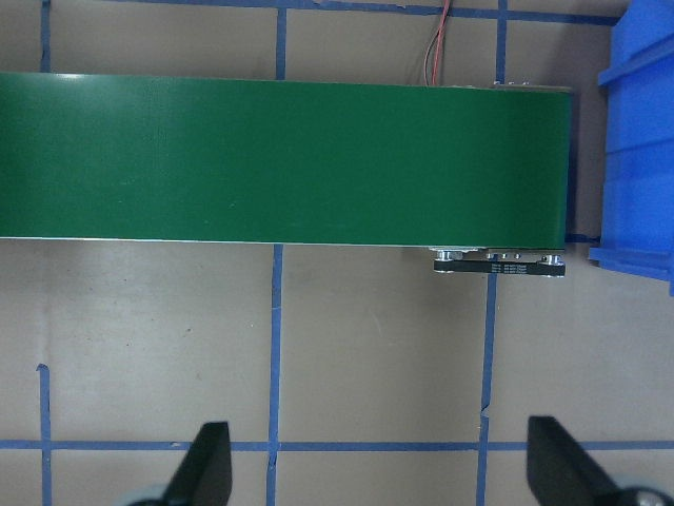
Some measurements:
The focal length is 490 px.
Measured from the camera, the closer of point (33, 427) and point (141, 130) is point (141, 130).
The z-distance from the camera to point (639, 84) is 477 mm.
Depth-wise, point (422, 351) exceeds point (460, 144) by 84 mm.
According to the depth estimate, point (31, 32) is 503 mm from the camera.
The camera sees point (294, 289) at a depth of 534 mm.
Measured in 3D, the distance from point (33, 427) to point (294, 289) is 322 mm.
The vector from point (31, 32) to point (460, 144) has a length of 453 mm.
